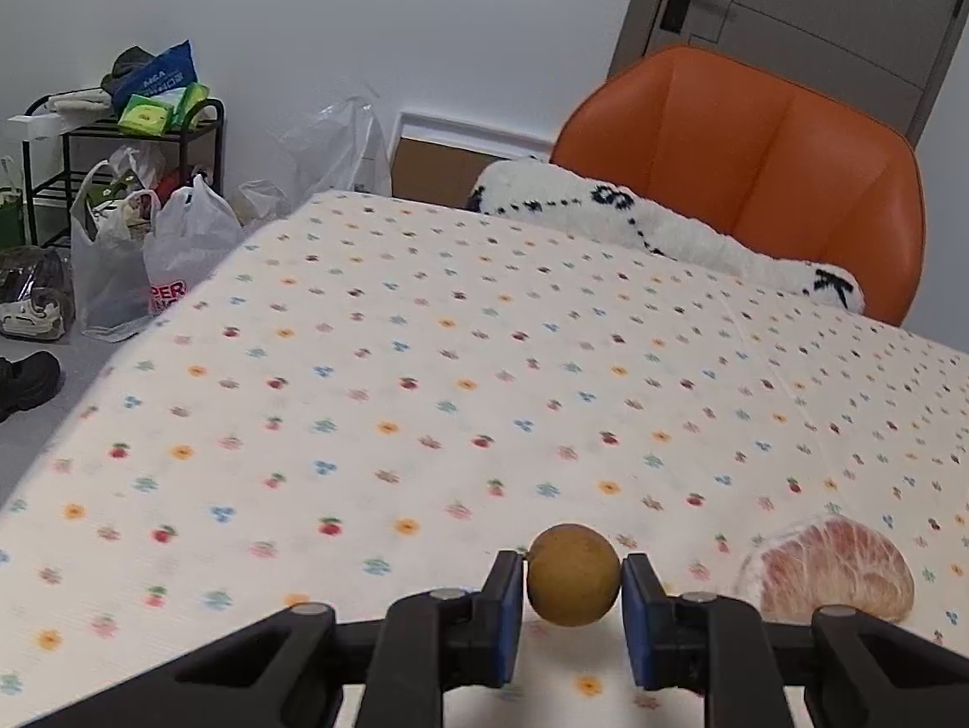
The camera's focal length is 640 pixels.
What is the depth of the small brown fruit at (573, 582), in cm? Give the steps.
True size ≈ 2.5 cm
Opposite edges: (573, 523), (573, 626)
Size in the image = 626 - 523 = 103 px
Distance from the camera = focal length * true size / size in the image = 640 * 2.5 / 103 = 15.5 cm
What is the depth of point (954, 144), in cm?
134.3
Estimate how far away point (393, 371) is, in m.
0.27
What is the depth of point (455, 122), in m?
1.49
